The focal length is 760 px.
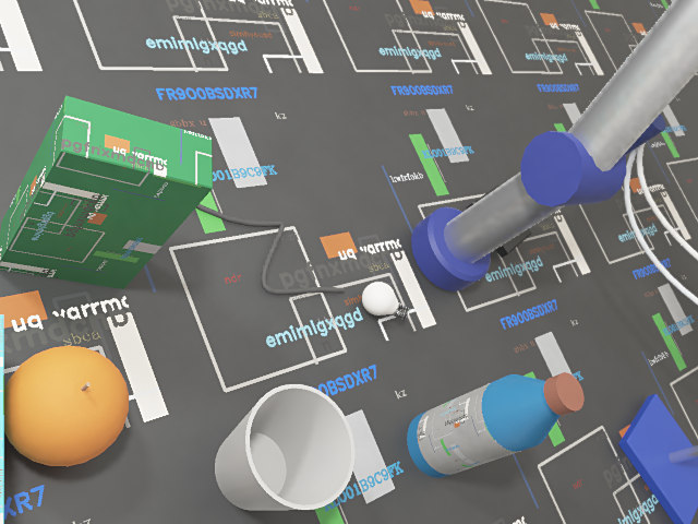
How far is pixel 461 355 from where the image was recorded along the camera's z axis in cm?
75.7

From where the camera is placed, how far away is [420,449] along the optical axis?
0.658 m

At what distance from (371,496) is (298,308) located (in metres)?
0.170

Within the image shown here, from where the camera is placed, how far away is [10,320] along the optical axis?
530 millimetres

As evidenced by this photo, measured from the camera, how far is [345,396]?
0.657m

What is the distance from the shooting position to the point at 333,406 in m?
0.553

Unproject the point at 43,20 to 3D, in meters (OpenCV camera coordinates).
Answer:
(-0.254, -0.201, 0.647)

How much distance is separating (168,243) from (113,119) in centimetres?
18.8

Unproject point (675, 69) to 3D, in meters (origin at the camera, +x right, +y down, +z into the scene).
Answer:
(0.250, -0.147, 0.569)

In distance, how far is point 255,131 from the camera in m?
0.728

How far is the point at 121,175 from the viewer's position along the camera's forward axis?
44.8cm

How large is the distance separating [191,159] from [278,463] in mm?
253

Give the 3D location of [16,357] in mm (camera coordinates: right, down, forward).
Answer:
(-222, 64, 522)

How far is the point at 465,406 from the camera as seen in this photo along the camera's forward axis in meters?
0.621

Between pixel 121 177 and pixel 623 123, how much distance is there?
0.392m

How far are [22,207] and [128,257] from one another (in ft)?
0.250

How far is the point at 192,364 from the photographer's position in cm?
59.1
